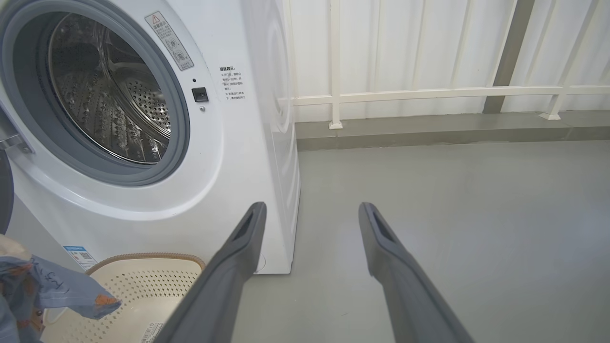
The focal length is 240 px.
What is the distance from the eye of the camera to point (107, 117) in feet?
1.789

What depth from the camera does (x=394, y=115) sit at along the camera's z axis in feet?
4.201

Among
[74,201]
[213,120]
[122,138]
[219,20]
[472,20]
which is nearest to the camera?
[219,20]

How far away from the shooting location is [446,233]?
65.0 cm

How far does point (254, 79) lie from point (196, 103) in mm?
105

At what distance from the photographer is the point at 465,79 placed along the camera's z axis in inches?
43.10

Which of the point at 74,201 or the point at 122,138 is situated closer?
the point at 74,201

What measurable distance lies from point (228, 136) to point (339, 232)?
1.479 ft

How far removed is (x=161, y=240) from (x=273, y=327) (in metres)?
0.302

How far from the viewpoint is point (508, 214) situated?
0.683 meters

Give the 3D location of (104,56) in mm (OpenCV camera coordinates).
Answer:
(-473, -269, 546)

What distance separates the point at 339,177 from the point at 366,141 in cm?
29.7

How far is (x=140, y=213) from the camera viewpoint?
490 mm

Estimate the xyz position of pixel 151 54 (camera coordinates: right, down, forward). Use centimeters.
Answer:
(-21.5, -16.4, 33.1)

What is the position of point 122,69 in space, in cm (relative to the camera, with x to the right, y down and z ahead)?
(-46.4, -25.8, 59.8)

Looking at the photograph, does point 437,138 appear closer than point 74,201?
No

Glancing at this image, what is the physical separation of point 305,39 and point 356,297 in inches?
39.86

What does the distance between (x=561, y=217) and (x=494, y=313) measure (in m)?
0.436

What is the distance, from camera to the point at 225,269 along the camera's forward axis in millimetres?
67

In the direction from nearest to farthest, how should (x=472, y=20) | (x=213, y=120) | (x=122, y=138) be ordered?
(x=213, y=120)
(x=122, y=138)
(x=472, y=20)

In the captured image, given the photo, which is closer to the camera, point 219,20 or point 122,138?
point 219,20

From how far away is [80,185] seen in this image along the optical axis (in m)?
0.463

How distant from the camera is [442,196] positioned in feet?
2.575
